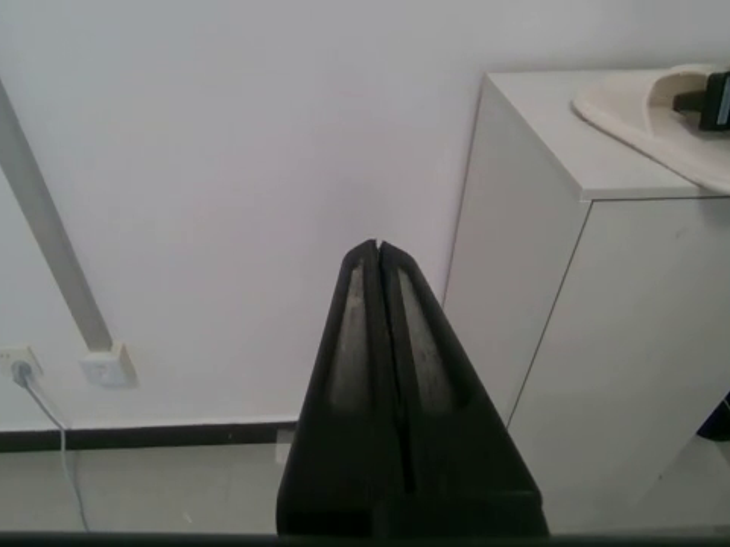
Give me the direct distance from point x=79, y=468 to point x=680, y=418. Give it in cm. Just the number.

86

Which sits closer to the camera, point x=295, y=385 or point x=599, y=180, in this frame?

point x=599, y=180

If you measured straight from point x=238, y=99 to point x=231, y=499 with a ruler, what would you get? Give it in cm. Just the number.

62

